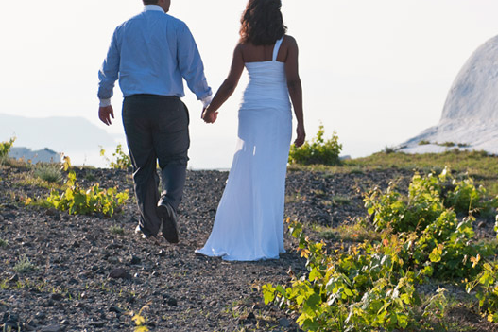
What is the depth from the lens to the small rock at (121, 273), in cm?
1062.9
